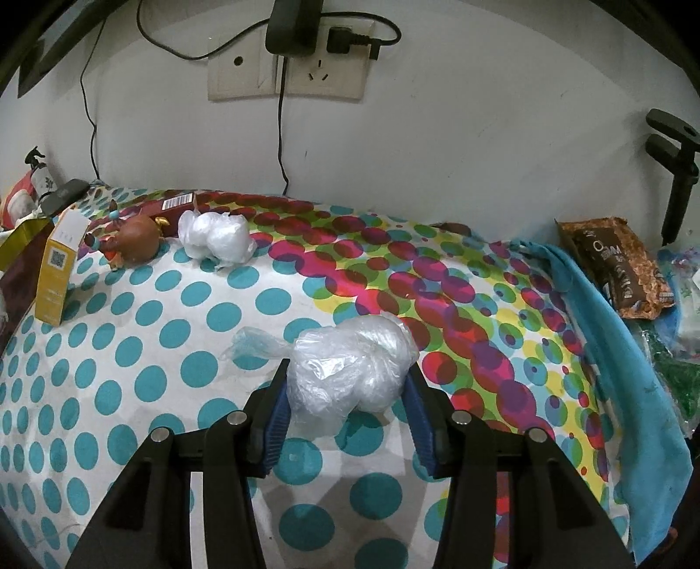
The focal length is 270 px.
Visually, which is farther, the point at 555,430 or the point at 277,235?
the point at 277,235

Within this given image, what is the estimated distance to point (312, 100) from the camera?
0.205 meters

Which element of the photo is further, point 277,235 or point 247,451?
point 277,235

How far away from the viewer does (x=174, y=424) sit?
0.362 ft

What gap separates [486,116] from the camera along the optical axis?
7.22 inches

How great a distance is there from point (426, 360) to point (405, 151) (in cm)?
19.3

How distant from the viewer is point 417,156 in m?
0.230

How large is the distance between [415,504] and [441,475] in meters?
0.058

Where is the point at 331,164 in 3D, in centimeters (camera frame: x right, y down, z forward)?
(-1.9, -13.7, 25.3)

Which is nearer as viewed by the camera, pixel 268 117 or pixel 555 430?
pixel 555 430

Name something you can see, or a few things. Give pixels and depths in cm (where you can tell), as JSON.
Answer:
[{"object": "brown snack pack", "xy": [612, 267]}, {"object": "blue cloth", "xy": [612, 350]}, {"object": "tablecloth", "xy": [174, 371], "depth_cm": 13.1}, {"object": "yellow carton", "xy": [59, 272]}, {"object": "wall socket", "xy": [310, 84], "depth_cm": 19.0}, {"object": "brown figurine", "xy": [135, 243], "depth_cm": 16.9}]

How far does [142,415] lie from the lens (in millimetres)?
108

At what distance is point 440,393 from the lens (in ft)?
0.297

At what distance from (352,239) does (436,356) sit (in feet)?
0.420

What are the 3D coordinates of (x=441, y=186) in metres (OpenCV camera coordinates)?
(0.093, -0.113, 0.247)

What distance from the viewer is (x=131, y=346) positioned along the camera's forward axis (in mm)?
135

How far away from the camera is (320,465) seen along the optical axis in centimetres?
11.0

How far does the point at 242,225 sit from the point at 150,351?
0.110 meters
